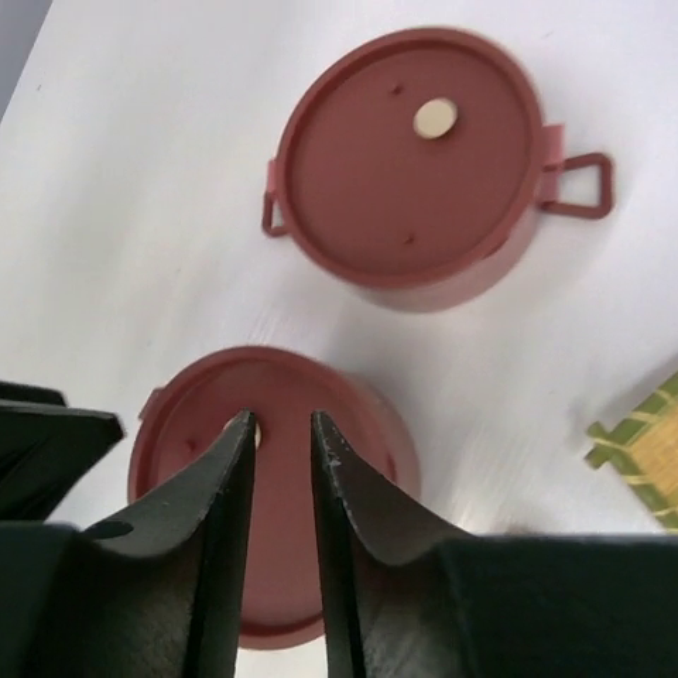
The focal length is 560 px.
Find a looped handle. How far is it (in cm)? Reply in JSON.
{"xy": [599, 161], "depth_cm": 31.7}
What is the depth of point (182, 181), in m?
0.44
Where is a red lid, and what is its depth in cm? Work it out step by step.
Location: (401, 191)
Edge pixels: (284, 221), (535, 96)
Size in pixels = √((535 − 284)² + (221 − 96)²) = 280 px
True size ≈ 14.2 cm
Distance from the camera = focal length × true size ÷ size in pixels = 560 × 14.2 ÷ 280 = 28.4 cm
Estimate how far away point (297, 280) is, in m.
0.39
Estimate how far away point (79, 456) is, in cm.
21.3
